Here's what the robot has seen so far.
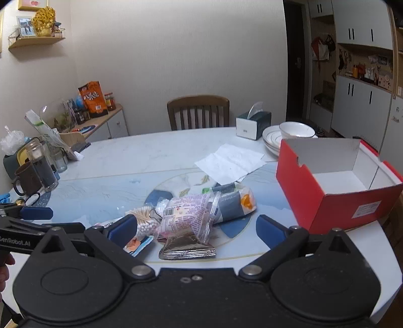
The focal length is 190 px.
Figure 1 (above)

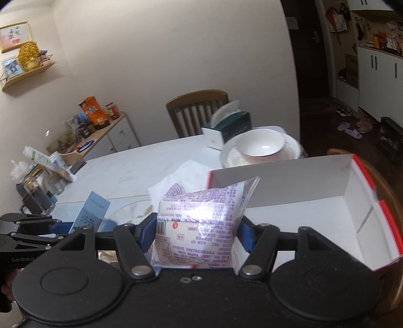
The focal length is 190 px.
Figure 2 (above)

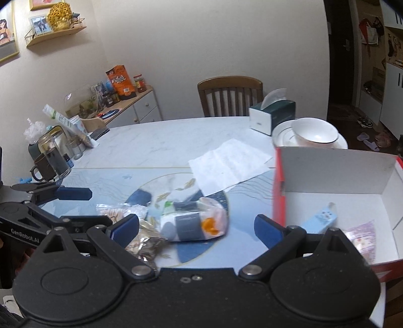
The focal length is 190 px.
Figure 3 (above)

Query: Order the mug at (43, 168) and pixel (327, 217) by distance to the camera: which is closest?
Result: pixel (327, 217)
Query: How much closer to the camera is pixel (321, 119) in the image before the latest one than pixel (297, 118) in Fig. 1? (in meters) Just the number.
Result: 0.954
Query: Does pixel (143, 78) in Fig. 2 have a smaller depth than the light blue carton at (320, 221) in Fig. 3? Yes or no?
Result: No
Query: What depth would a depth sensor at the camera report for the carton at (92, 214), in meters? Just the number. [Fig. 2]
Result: 0.187
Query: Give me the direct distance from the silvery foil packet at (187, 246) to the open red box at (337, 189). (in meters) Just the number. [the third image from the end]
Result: 0.400
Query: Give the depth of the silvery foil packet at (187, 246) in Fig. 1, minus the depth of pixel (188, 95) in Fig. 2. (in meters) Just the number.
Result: -0.905
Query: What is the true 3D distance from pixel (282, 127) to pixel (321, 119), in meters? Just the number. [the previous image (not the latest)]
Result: 1.185
